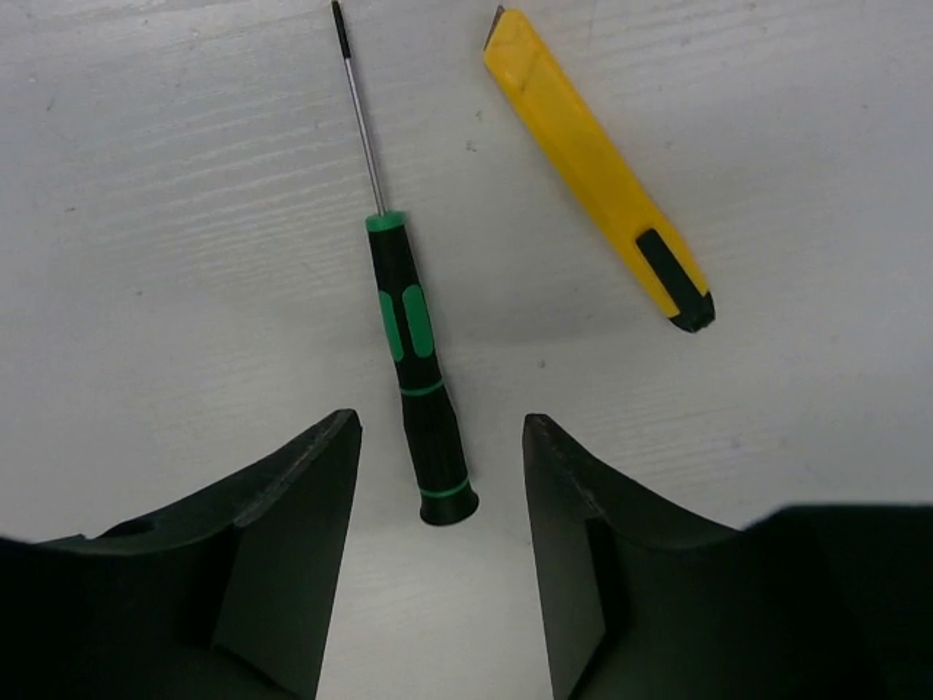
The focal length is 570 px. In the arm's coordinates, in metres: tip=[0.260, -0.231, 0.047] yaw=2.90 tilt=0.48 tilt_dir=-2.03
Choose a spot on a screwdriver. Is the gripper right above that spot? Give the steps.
Screwdriver: at (432, 433)
Spot straight below the gripper: (435, 394)
Offset right in the image ~ -0.001 m
Offset up in the image ~ -0.013 m
Image right, in the arm's axes = (cos(yaw), sin(yaw)) = (cos(2.90), sin(2.90)) = (-0.971, 0.239)
Image up, in the arm's axes = (-sin(yaw), cos(yaw)) = (-0.239, -0.971)
Move = offset right * image right + offset up * image up = -0.001 * (-0.971, 0.239) + (-0.013) * (-0.239, -0.971) = (0.004, 0.012) m
Goal = tip + move = (0.260, -0.231) + (0.004, 0.012) = (0.264, -0.219) m
Distance to move = sqrt(0.004**2 + 0.012**2) = 0.013 m
Lined up (within 0.02 m)? 0.013 < 0.02, so yes
